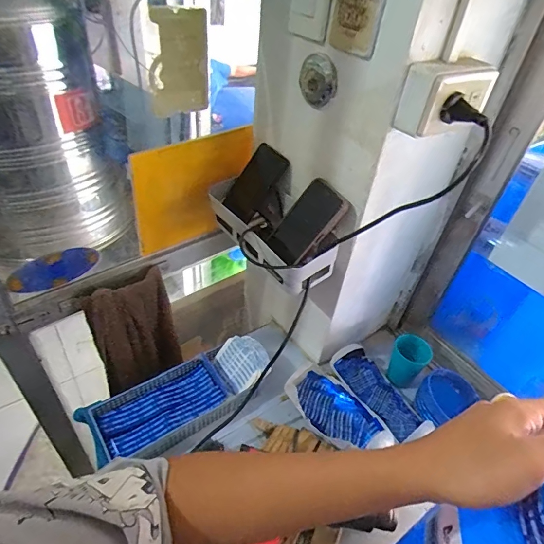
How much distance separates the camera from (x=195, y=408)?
2.313 ft

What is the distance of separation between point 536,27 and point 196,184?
55.0cm

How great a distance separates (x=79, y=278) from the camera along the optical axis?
0.67m

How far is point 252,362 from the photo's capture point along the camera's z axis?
74.1 cm

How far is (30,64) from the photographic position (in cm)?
122.8

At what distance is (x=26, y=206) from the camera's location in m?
1.48

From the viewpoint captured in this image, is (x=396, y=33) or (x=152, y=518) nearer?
(x=152, y=518)

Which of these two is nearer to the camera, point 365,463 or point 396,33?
point 365,463

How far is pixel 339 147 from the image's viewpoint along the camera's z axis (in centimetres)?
58.1

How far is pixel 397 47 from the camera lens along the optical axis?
451mm

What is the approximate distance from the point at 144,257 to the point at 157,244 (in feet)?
0.11

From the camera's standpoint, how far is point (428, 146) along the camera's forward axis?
0.56 meters

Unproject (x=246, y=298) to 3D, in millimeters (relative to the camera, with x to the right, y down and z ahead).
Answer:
(-66, 68, 1028)

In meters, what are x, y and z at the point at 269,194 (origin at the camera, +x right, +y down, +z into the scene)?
(-0.004, -0.142, 0.719)

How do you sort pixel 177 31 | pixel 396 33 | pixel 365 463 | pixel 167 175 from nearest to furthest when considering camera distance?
pixel 365 463 < pixel 396 33 < pixel 177 31 < pixel 167 175

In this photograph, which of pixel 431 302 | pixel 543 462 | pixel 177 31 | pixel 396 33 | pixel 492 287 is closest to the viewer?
pixel 543 462

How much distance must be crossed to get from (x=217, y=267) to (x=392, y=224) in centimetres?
120.5

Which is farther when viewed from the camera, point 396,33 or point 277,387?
point 277,387

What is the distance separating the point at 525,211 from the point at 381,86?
0.34m

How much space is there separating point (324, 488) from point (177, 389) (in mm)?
491

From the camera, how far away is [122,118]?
4.290 ft

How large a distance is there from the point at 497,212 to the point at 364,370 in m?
0.38

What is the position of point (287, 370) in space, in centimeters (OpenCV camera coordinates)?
(3.1, 19.7, 78.3)
